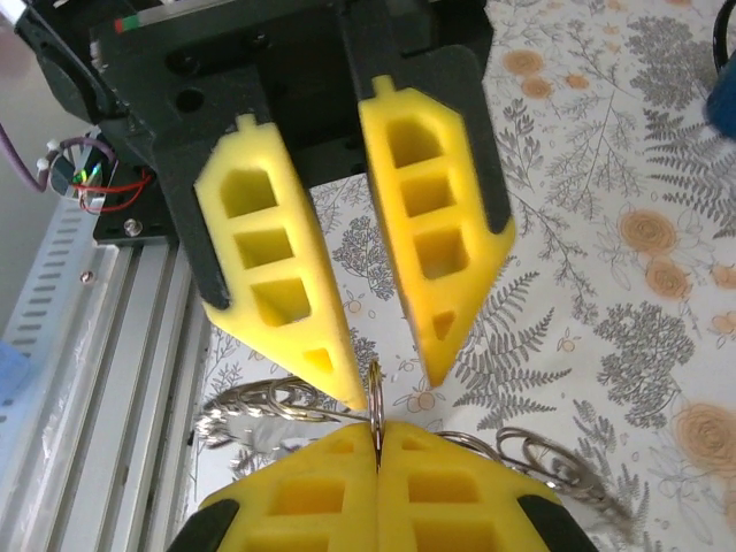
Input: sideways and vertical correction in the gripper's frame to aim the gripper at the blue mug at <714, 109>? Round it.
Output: 29 centimetres right, then 4 centimetres up
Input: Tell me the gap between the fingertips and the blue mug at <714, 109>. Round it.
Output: 44 centimetres
